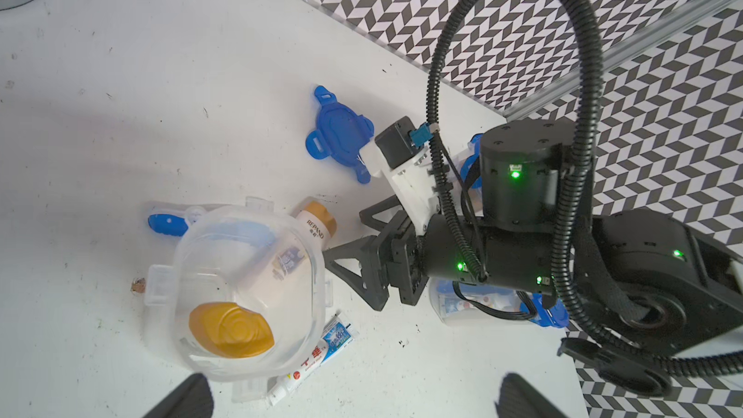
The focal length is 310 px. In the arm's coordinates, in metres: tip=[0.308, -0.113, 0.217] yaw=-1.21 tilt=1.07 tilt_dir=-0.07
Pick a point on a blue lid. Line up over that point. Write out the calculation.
Blue lid: pixel (345, 131)
Going straight down, the gripper lands at: (184, 373)
Offset right in the picture ~ 0.144 m
Offset up in the picture ~ 0.273 m
Picture right, in the arm's axes = (cos(yaw), sin(yaw)) = (cos(-1.21), sin(-1.21)) = (0.353, -0.936)
Picture up, in the arm's axes = (-sin(yaw), cos(yaw)) = (0.936, 0.353)
Move = offset right * picture right + offset up * picture up = 0.144 * (0.353, -0.936) + 0.273 * (0.936, 0.353) = (0.306, -0.038) m
New position = tip + move = (0.308, -0.113) + (0.306, -0.038) = (0.614, -0.151) m
Length of the move = sqrt(0.306**2 + (-0.038)**2) = 0.308 m
Lined up to begin with (within 0.02 m)? 0.308 >= 0.02, so no
